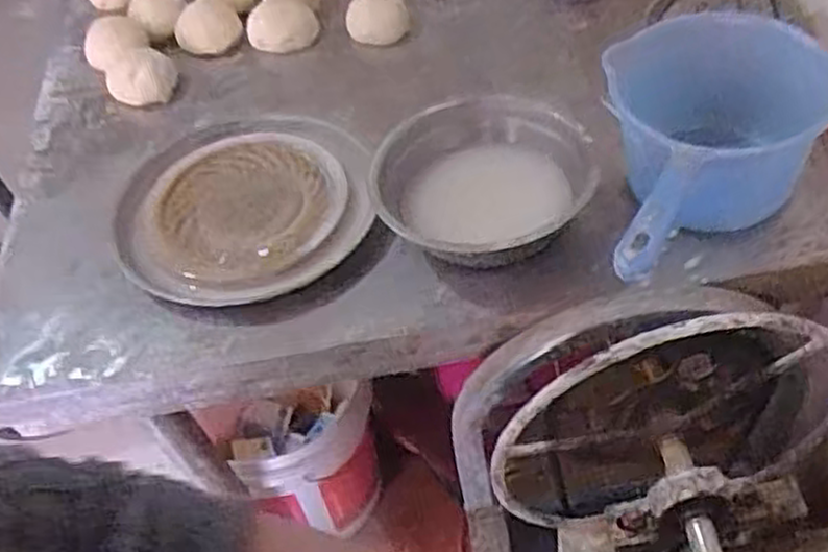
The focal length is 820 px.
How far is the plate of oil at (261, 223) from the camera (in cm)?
73.0
